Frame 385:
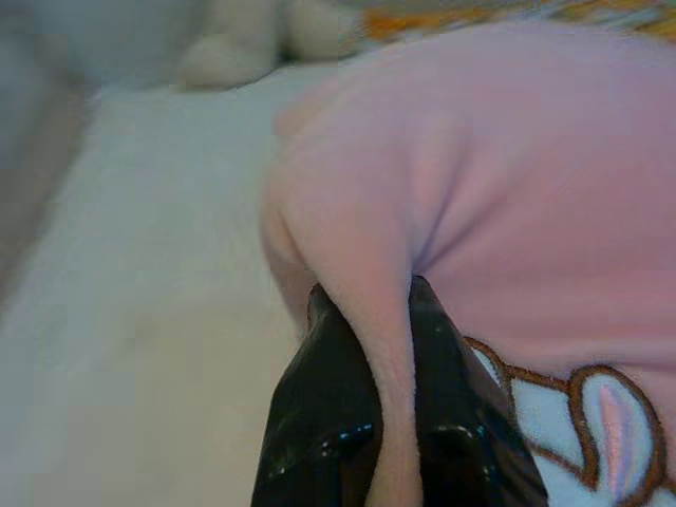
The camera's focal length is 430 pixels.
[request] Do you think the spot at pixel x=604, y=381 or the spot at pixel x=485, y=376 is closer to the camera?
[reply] the spot at pixel x=485, y=376
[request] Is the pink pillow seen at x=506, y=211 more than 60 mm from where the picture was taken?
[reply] yep
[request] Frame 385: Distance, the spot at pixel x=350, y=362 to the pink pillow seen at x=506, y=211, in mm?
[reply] ~74 mm
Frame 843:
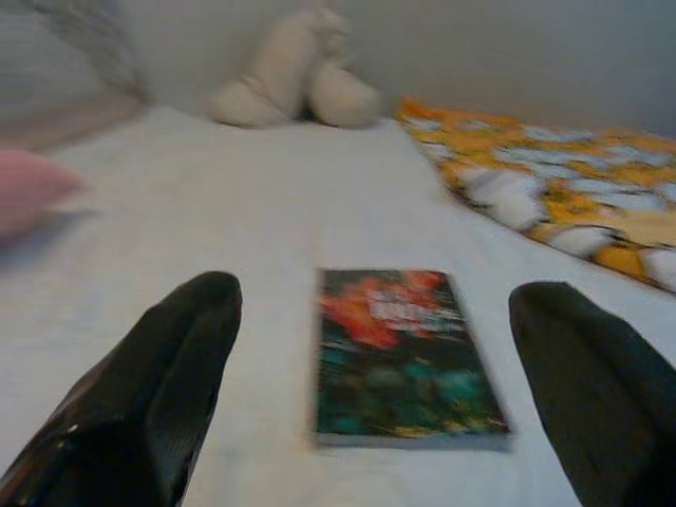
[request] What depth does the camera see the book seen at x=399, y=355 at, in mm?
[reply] ~356 mm
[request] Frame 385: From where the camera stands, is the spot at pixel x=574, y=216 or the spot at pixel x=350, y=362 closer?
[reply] the spot at pixel x=350, y=362
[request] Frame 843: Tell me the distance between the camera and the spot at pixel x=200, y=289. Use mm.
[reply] ~86 mm
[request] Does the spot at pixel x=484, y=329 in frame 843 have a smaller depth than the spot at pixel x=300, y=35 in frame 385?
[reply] yep
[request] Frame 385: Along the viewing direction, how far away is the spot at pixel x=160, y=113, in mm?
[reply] ~887 mm
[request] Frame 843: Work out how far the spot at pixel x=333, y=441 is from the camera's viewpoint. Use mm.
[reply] ~291 mm
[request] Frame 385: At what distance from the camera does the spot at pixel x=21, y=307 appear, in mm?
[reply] ~444 mm
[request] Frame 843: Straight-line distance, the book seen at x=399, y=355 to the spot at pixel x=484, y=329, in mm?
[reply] ~95 mm
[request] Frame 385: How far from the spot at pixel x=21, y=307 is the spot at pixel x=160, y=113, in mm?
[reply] ~566 mm
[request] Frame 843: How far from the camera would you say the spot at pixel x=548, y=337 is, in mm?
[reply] ~85 mm
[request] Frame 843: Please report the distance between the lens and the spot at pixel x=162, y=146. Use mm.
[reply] ~892 mm
